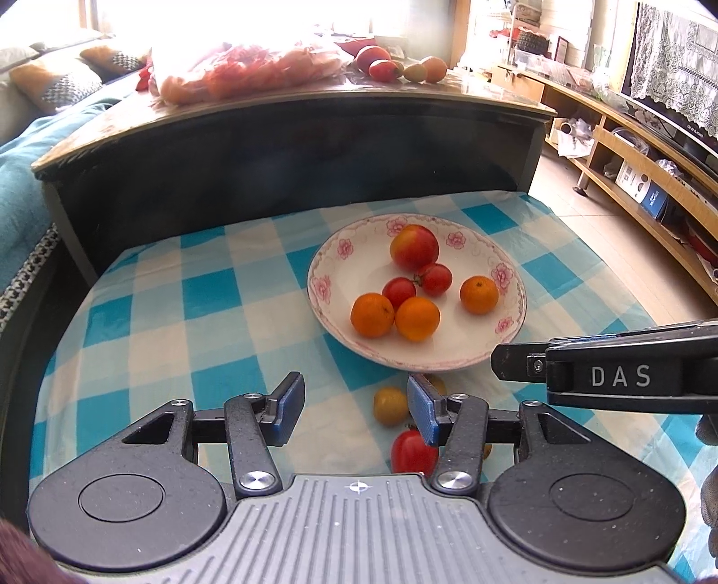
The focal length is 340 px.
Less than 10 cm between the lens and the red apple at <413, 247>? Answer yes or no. no
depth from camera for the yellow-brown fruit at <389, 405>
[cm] 21.0
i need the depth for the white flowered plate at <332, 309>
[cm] 26.5
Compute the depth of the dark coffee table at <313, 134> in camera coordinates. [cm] 31.5
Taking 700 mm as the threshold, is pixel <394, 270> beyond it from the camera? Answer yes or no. no
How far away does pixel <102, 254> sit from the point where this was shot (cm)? 33.1
